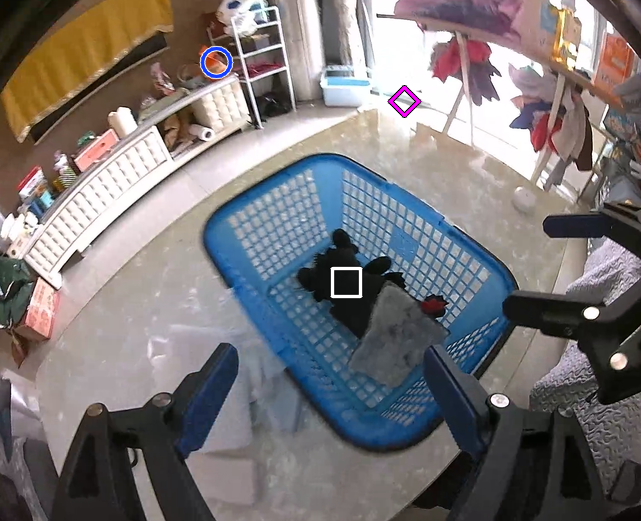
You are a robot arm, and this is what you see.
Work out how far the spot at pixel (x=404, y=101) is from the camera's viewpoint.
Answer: Its depth is about 167.5 cm.
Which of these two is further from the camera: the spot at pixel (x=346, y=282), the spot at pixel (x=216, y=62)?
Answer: The spot at pixel (x=216, y=62) is farther.
